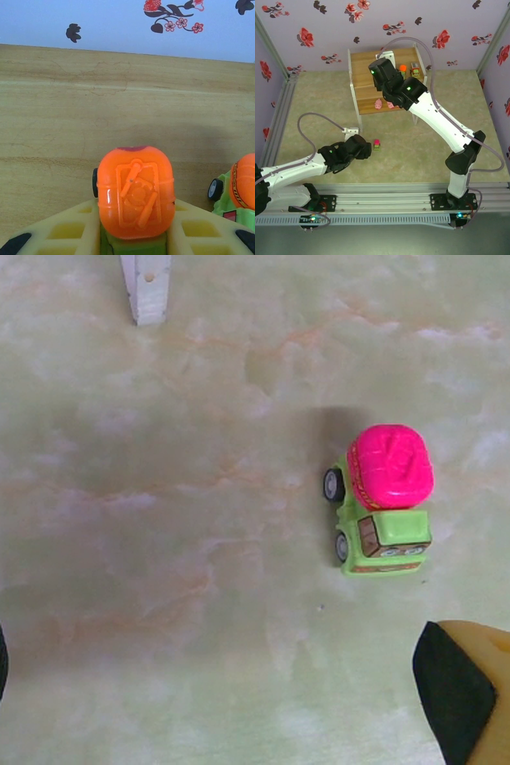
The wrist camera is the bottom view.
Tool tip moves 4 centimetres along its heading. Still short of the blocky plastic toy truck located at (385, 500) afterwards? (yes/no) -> Yes.
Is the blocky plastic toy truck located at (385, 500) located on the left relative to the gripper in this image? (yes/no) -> No.
